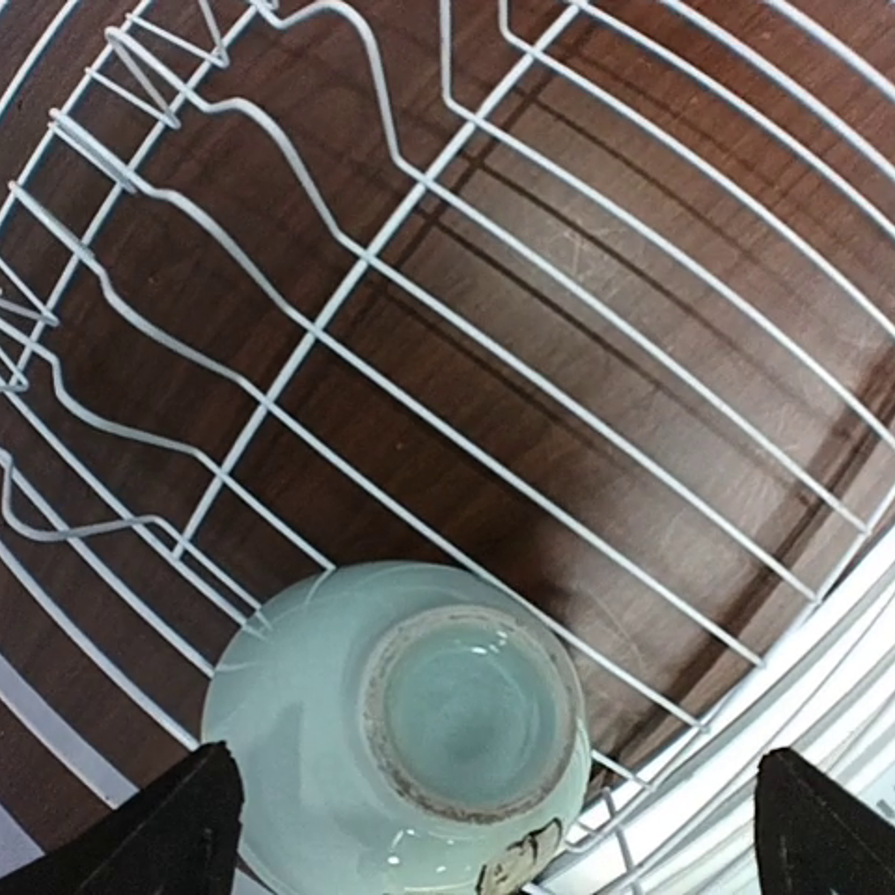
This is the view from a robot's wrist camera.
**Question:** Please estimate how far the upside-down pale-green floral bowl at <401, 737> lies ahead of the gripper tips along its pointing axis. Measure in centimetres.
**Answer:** 2.6

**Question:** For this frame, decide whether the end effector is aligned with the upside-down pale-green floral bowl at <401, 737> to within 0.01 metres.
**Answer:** nope

